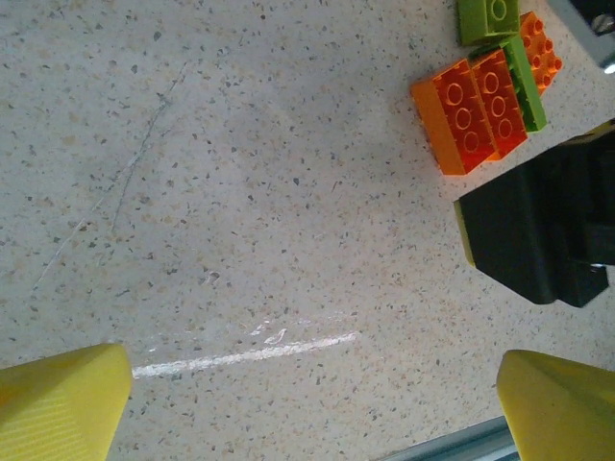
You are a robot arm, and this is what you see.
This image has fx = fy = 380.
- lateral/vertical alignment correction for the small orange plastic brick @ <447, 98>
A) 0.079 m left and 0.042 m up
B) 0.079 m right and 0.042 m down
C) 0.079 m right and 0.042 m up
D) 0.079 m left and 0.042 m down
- C
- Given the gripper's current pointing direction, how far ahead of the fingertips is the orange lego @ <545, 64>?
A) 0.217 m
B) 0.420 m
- A
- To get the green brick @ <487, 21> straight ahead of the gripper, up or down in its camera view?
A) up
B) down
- A
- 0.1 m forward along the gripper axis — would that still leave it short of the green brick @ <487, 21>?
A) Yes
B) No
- A
